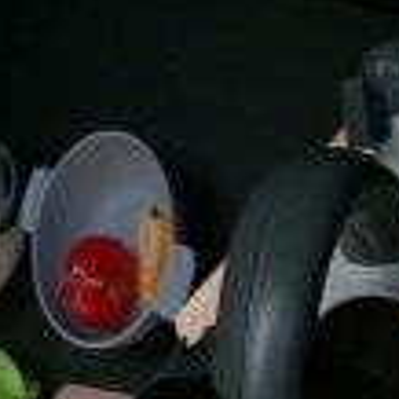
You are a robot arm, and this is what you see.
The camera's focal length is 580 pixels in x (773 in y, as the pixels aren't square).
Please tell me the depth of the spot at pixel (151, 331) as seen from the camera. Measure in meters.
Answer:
0.454 m.
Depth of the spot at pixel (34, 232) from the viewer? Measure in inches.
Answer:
18.1 in.
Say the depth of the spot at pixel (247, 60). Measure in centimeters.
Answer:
46.6 cm.
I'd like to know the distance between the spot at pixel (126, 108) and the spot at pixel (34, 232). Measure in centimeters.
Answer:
11.5 cm.
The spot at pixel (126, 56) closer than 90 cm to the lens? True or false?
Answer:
True.
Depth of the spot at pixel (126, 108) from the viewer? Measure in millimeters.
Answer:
511 mm.
